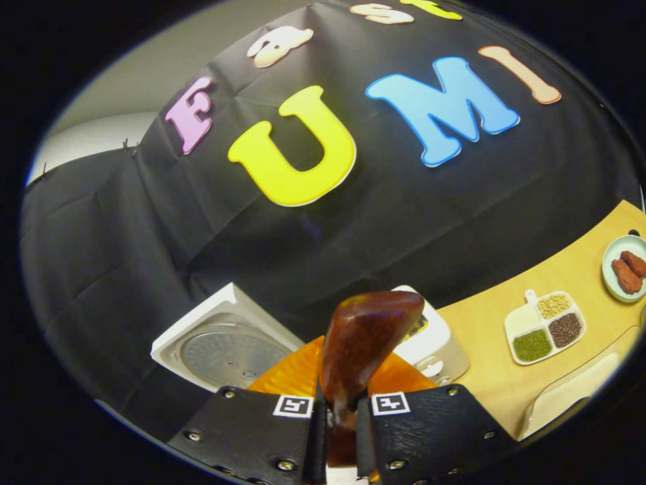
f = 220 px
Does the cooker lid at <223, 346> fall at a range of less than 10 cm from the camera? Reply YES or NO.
NO
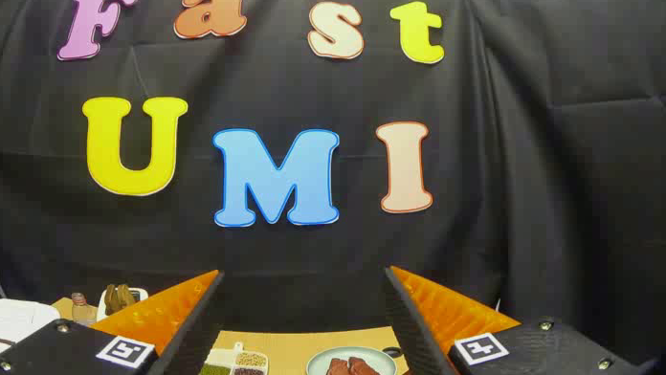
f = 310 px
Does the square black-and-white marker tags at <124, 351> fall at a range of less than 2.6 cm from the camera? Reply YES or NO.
NO
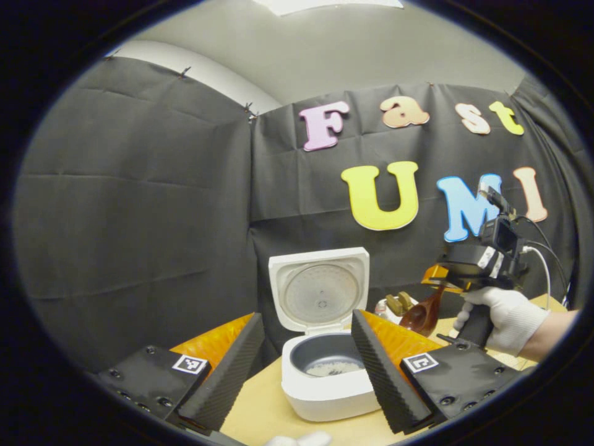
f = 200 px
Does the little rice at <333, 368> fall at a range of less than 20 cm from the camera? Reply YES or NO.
NO
